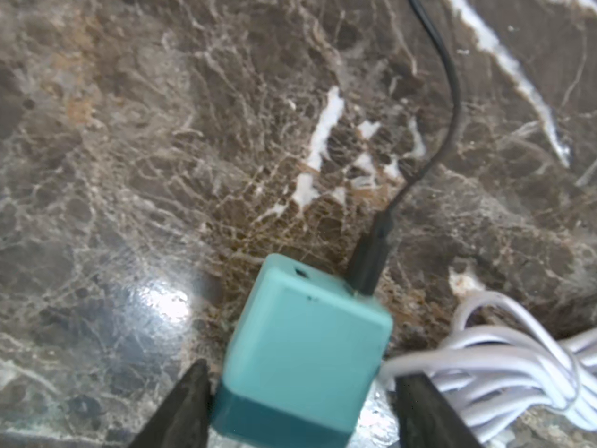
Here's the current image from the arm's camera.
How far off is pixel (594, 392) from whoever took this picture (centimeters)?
Around 10.5 centimeters.
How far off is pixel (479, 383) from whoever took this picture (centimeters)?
Around 10.0 centimeters.
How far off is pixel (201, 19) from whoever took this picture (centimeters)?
Around 9.6 centimeters.
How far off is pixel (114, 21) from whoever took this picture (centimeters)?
Around 9.3 centimeters.
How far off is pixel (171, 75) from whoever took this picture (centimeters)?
Around 9.7 centimeters.
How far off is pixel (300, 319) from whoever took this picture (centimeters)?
Around 8.0 centimeters.
